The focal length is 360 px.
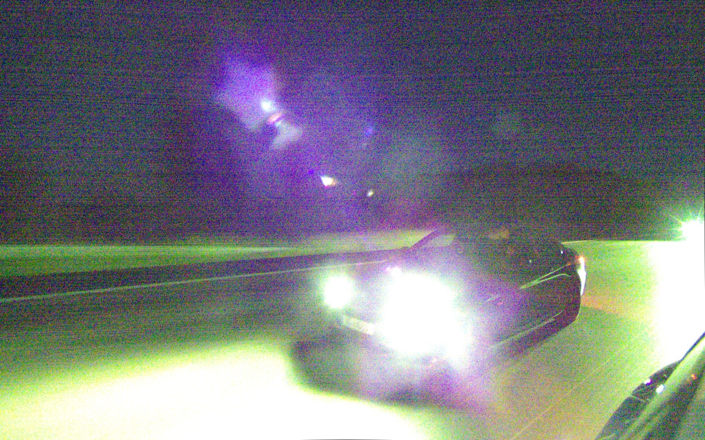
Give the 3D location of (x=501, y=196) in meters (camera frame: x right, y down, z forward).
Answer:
(33.61, -4.01, 79.93)

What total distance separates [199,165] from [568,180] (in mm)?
74391

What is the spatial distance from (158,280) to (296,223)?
22621 mm

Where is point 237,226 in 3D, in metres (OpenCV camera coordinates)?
(-8.02, 0.76, 26.39)

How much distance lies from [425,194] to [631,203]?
5286 cm

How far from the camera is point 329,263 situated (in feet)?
38.7

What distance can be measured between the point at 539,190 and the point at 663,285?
69441 mm

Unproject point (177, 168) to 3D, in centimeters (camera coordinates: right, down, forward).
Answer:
(-1195, -319, 2553)

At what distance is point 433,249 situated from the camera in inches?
220

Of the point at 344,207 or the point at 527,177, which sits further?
the point at 527,177

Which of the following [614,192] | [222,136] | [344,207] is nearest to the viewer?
[222,136]

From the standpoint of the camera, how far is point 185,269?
407 inches

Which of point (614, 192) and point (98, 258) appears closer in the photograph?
point (98, 258)

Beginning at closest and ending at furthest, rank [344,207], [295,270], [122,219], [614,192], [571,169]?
[295,270] → [122,219] → [344,207] → [614,192] → [571,169]

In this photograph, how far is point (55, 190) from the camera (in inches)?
826

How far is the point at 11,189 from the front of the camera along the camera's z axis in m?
18.2

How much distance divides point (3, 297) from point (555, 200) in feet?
247

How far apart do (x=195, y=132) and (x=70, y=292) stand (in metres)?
20.9

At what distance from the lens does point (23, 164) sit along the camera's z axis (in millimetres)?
18924

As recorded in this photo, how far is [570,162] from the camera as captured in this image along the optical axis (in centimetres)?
7729

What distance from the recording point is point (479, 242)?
238 inches

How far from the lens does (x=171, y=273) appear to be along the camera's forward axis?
9.61m

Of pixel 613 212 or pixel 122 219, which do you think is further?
pixel 613 212
